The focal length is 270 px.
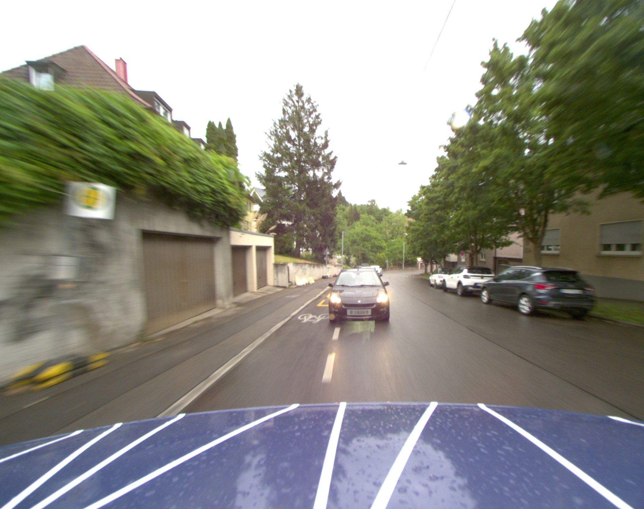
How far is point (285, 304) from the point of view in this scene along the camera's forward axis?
36.4 feet

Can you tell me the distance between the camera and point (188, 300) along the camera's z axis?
25.3 feet

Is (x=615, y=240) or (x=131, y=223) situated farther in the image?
(x=615, y=240)

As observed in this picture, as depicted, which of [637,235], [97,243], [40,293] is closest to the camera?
[40,293]

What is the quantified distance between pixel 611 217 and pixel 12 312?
62.5ft

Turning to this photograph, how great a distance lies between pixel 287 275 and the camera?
16.4 metres

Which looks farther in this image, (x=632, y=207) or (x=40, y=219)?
(x=632, y=207)

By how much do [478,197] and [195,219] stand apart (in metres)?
13.7

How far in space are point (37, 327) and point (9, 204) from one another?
5.51ft

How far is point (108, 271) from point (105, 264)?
0.13m

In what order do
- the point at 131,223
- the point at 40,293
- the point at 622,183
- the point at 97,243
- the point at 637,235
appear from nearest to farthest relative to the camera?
the point at 40,293, the point at 97,243, the point at 131,223, the point at 622,183, the point at 637,235

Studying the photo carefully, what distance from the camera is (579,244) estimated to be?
13.2 meters

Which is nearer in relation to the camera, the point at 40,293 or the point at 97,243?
the point at 40,293

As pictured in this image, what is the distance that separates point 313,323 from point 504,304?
6754 mm

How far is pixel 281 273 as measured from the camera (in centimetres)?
1636

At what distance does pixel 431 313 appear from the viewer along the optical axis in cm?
875

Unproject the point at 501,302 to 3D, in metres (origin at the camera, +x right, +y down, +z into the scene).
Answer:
(6.47, 1.71, 9.08)

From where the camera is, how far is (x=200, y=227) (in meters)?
7.84

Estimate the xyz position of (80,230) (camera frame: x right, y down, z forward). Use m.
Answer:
(-3.78, -0.36, 4.62)

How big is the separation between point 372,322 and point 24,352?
642cm

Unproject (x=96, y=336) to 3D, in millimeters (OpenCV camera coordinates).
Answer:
(-3715, 1379, 4747)

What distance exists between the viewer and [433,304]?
10.8 meters

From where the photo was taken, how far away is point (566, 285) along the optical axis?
7.07 metres
